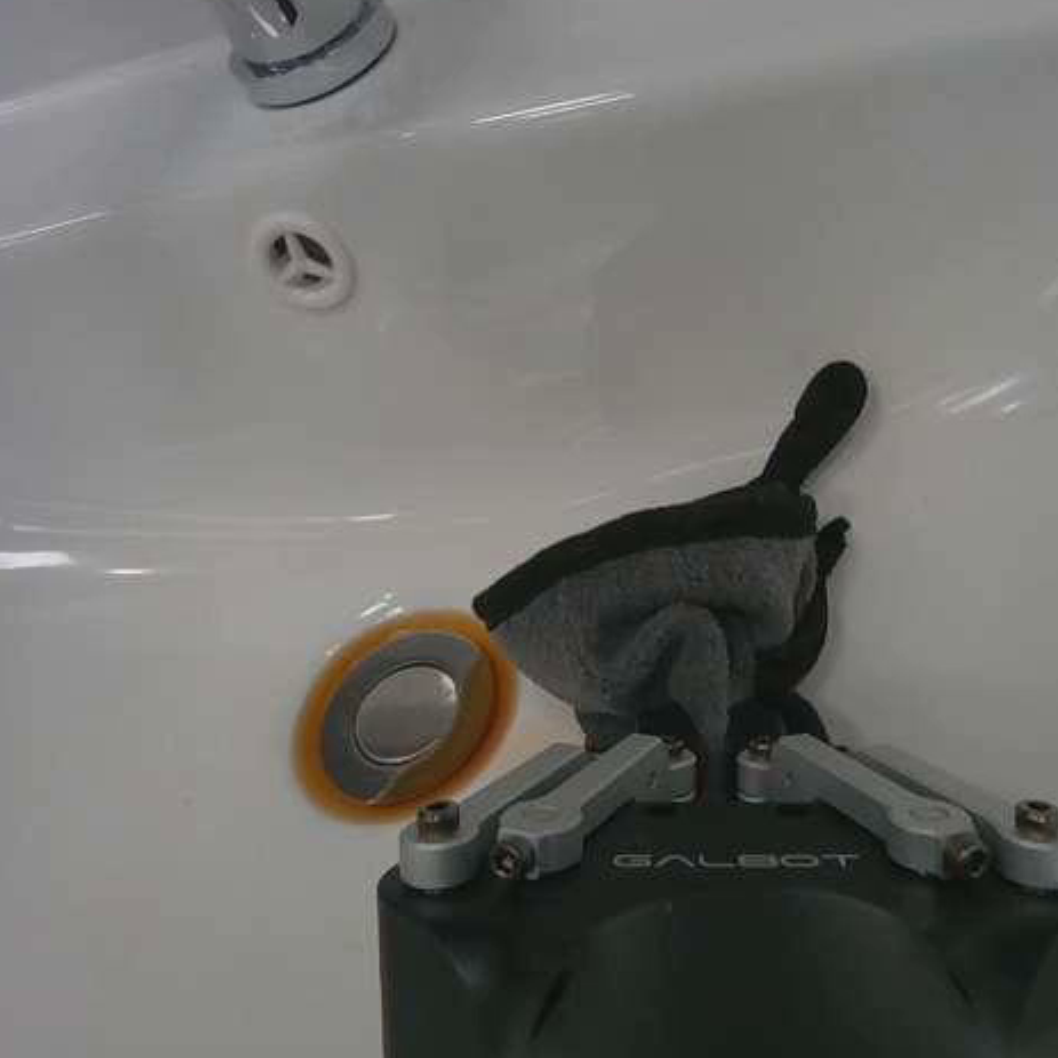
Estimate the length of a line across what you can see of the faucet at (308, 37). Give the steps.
Actual size ~ 4.6 cm
Edges: (227, 37), (394, 37)
Size in pixels = 394 - 227 = 167 px
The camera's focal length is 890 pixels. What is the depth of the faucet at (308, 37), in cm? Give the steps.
Distance = focal length * actual size / size in pixels = 890 * 4.6 / 167 = 24.5 cm
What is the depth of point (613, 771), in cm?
14.5
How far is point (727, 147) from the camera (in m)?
0.21
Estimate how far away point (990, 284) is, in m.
0.22
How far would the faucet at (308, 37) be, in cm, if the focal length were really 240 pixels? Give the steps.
Distance = focal length * actual size / size in pixels = 240 * 4.6 / 167 = 6.6 cm
